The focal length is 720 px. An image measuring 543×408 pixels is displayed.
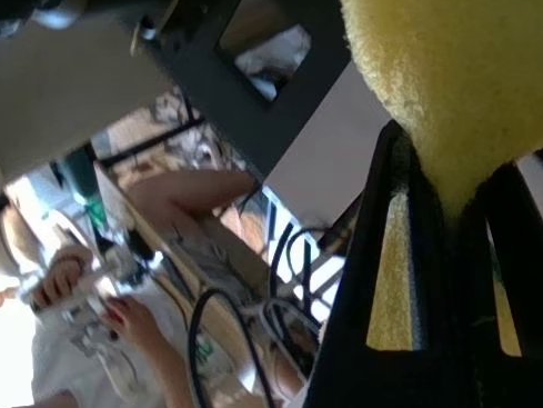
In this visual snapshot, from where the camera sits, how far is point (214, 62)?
450mm

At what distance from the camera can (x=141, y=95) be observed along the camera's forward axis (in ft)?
6.02

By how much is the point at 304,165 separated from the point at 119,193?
150.5cm

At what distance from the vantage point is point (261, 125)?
0.44 m

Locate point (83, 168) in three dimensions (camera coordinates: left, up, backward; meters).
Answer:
(0.536, 0.108, -2.171)

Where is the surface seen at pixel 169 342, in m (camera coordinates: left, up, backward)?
(0.262, -0.363, -1.967)

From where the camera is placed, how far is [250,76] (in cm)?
44.6

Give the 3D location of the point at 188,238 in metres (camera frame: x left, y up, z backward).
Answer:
(0.201, -0.082, -1.837)

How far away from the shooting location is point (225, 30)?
44.4 cm

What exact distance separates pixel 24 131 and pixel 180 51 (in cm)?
124.6

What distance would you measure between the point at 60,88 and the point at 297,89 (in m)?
1.34

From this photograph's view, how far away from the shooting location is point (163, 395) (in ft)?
6.48

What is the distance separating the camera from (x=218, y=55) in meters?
0.45

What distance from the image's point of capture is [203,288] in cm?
173.5

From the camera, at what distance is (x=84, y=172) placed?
7.100ft
